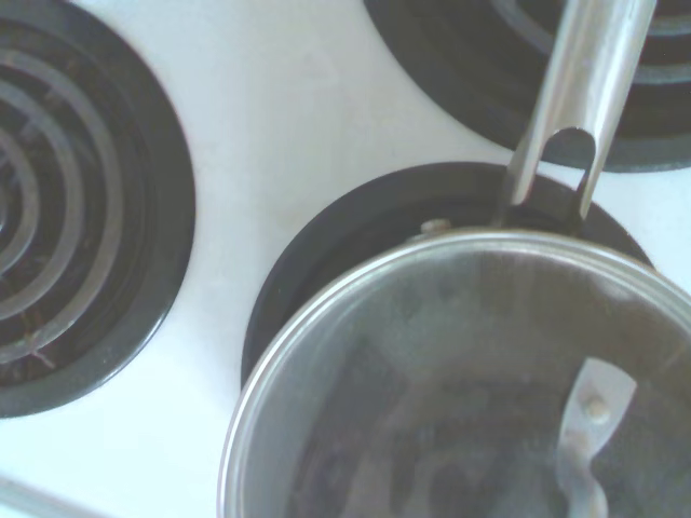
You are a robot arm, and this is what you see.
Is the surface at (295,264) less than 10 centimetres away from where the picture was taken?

No.

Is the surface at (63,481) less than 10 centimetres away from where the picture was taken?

No.

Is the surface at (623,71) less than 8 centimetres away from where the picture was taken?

No.

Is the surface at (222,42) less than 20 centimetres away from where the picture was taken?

No.

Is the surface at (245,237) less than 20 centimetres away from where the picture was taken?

No.

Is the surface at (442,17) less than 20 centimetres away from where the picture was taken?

No.

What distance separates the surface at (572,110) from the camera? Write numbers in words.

Eighteen centimetres.

